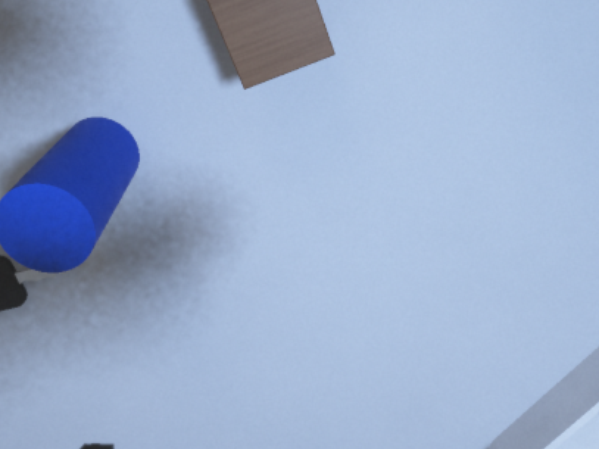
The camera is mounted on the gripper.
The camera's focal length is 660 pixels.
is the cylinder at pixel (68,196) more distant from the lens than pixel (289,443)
No.

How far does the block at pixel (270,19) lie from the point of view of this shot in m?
About 0.234 m.

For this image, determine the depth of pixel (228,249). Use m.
About 0.310 m.

